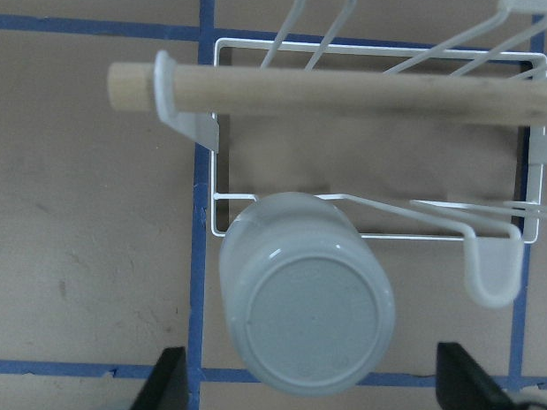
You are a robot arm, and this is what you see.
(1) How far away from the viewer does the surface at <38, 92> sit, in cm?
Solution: 27.8 centimeters
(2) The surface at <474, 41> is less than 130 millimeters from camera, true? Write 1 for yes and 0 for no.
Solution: 0
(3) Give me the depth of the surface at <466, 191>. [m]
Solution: 0.290 meters
